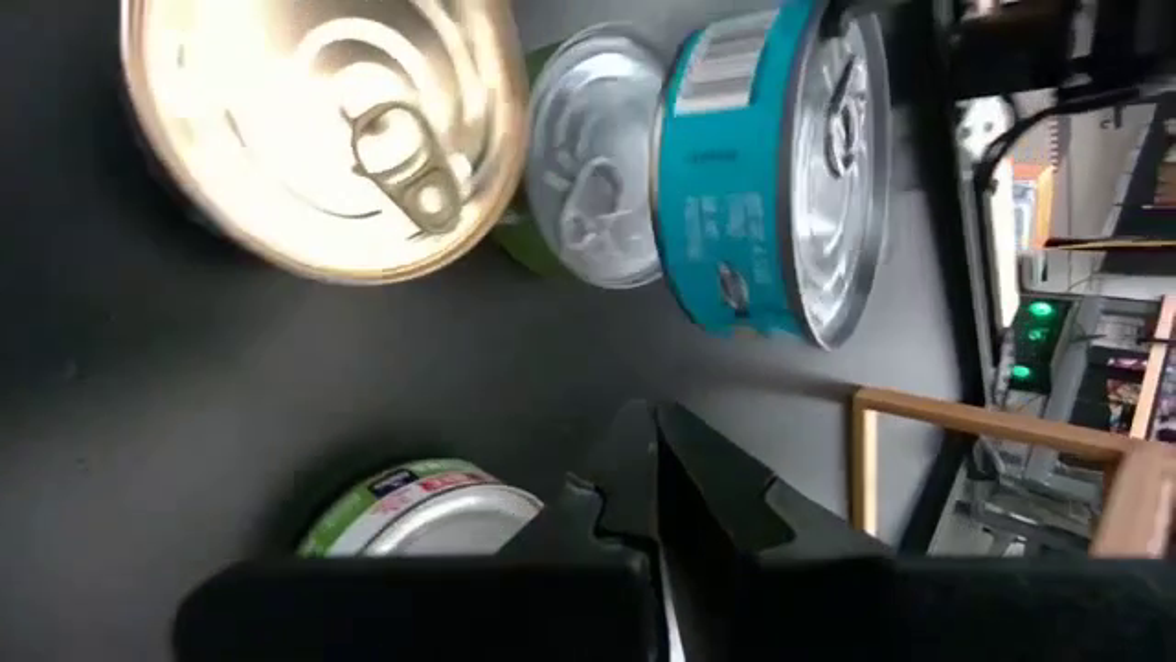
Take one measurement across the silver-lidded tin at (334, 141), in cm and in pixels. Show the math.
True size ≈ 8.4 cm
Edges: (147, 141), (524, 141)
Apparent size = 524 − 147 = 377 px
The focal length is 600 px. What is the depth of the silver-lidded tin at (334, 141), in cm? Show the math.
Depth = focal length × true size ÷ apparent size = 600 × 8.4 ÷ 377 = 13.4 cm
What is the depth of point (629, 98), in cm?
20.0
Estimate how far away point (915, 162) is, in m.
0.457
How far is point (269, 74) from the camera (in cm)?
12.0
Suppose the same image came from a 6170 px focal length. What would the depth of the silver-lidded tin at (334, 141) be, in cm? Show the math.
Depth = focal length × true size ÷ apparent size = 6170 × 8.4 ÷ 377 = 137.5 cm
